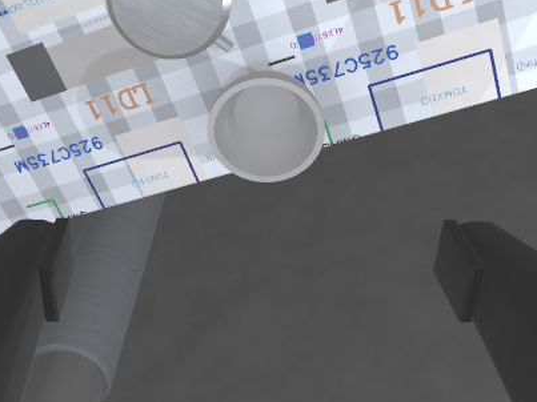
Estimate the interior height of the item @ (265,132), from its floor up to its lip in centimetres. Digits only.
3
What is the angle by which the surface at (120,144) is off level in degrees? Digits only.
0
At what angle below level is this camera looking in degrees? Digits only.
56
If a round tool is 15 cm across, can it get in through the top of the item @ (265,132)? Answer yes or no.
No.
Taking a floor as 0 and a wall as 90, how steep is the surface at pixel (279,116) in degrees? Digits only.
0
